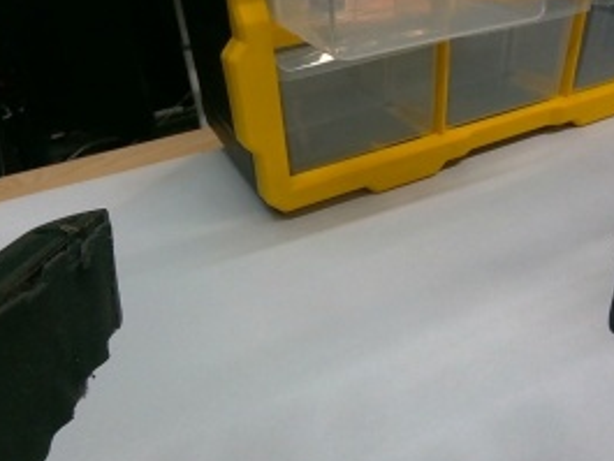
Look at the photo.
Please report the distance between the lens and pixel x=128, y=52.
1560 millimeters or so.
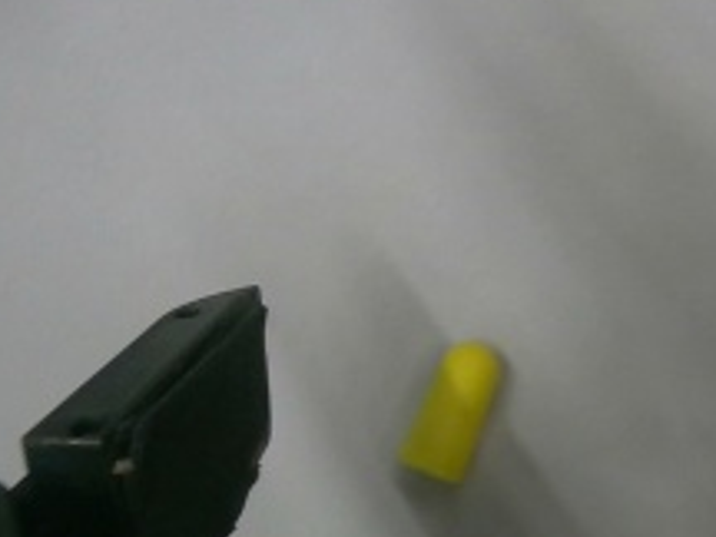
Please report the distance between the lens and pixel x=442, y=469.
122 millimeters or so.
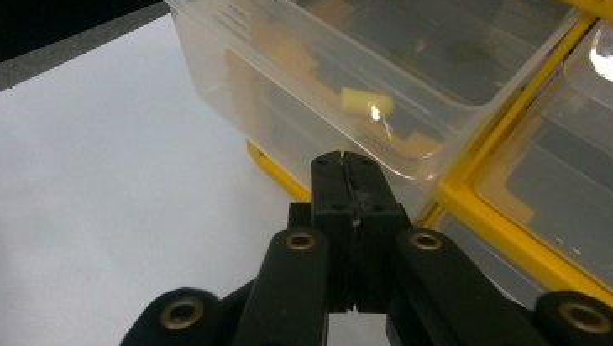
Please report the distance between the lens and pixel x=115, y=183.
283 millimeters or so.
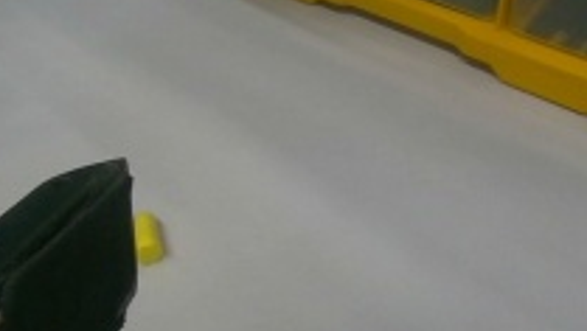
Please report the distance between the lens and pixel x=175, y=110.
349 millimeters or so.
